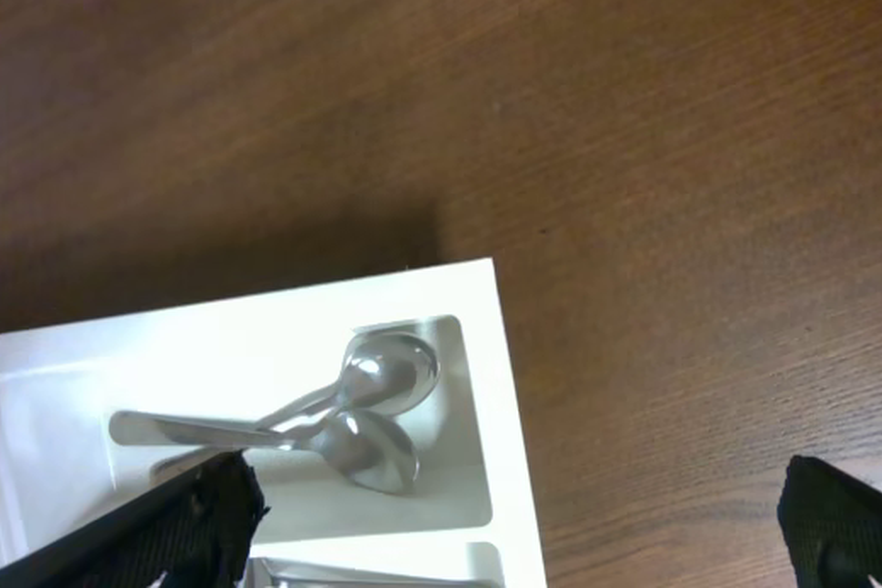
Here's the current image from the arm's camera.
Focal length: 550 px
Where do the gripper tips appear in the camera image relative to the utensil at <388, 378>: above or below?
In the camera image, the gripper tips are below the utensil at <388, 378>.
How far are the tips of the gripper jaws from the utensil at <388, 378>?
The utensil at <388, 378> is 18.8 cm away.
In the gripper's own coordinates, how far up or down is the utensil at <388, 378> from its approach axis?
Go 8.6 cm down.
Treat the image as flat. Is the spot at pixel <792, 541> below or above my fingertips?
The spot at pixel <792, 541> appears below the fingertips in the image.
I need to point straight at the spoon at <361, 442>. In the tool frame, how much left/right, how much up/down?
You'd move 7.7 cm to the left and 11.8 cm down.
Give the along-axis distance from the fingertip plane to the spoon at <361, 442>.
Approx. 14.5 cm.
